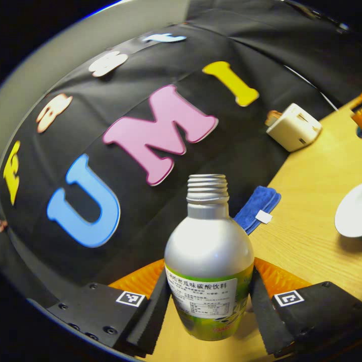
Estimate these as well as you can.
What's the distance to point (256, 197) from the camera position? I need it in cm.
55.4 cm
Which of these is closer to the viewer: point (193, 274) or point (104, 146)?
point (193, 274)
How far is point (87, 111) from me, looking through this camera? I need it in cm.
59.1 cm
